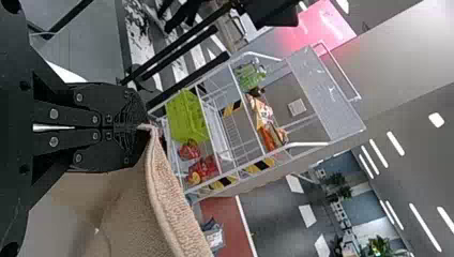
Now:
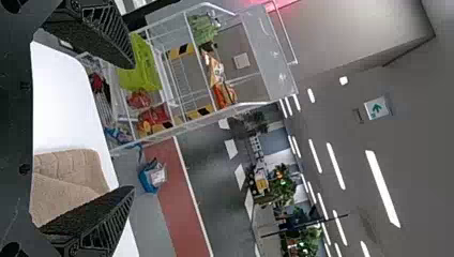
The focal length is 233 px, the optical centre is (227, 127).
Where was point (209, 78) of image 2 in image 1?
[255, 121]
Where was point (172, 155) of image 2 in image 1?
[233, 218]
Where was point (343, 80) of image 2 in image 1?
[436, 120]
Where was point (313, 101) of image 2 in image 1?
[402, 153]
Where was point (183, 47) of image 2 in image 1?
[237, 103]
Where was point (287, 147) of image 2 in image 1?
[382, 215]
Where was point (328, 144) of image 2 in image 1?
[440, 209]
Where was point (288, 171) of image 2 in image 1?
[389, 248]
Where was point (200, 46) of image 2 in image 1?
[246, 92]
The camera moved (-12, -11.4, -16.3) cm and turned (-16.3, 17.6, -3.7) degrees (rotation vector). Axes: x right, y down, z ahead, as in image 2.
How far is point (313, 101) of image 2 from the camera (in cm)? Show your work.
Match in image 1: (402, 153)
Lens distortion: small
Without the rotation = (402, 153) rotated by (16.3, -17.6, 3.7) degrees = (309, 94)
Shift in y = 94 - 101 = -7 px, too small to triangulate
Depth ~ 628.1 cm
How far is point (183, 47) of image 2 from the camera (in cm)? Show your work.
Match in image 1: (237, 103)
Lens distortion: small
Without the rotation = (237, 103) rotated by (16.3, -17.6, 3.7) degrees = (166, 28)
Shift in y = 28 - 47 = -19 px
Pixels from centre = 28 - 127 = -99 px
Depth = (focal length * move down - pixels from centre * move ahead) / shift = (233 * (-11.4) - (-99) * (-16.3)) / (-19) = (-2656.2 - 1613.7) / (-19) = -4269.9 / (-19) = 224.7 cm
